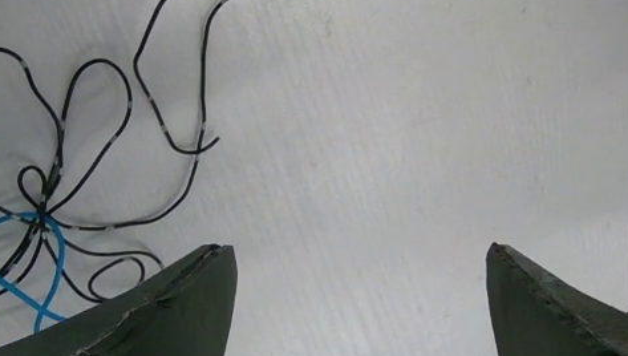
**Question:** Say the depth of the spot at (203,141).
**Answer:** 223 millimetres

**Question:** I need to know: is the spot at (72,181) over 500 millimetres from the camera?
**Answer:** No

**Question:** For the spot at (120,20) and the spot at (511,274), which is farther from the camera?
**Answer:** The spot at (120,20)

